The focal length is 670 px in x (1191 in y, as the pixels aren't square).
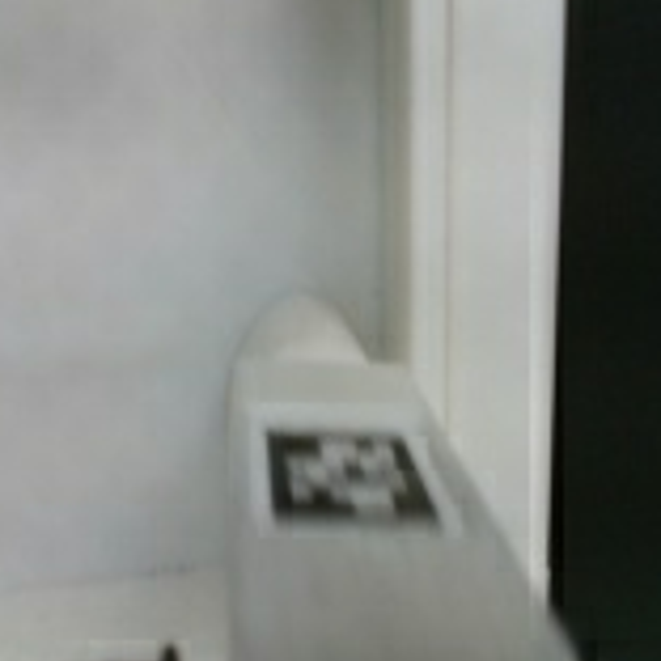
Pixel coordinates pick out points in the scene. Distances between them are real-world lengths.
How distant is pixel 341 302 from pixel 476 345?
0.113ft

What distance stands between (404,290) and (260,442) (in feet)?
0.15

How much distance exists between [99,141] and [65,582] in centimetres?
5.7

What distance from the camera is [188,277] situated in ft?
0.48

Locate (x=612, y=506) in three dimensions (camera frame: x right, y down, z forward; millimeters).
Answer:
(69, 24, 168)

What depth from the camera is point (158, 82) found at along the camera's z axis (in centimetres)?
14.0

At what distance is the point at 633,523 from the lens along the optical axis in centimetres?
16.9

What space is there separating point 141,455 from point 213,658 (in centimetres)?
3.4

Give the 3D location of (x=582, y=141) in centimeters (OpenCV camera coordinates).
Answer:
(5.7, -2.4, 15.5)

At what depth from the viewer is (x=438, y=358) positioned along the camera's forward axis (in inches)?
5.04

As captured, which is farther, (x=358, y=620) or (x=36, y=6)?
(x=36, y=6)

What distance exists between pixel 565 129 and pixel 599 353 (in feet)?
0.10

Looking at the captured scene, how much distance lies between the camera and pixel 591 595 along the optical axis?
17.1cm

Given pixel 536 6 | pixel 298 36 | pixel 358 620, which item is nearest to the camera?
pixel 358 620

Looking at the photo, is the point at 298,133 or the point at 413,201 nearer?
the point at 413,201

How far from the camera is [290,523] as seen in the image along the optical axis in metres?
0.08

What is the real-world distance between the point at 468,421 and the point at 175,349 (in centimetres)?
6.4

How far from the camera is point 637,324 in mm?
163

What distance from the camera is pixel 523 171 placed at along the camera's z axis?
12.5cm

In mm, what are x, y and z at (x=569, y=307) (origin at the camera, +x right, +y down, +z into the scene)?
(56, -3, 160)

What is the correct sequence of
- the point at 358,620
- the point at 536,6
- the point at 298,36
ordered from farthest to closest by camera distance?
the point at 298,36 > the point at 536,6 > the point at 358,620

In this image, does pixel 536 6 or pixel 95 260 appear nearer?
pixel 536 6

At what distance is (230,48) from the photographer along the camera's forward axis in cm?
14.1
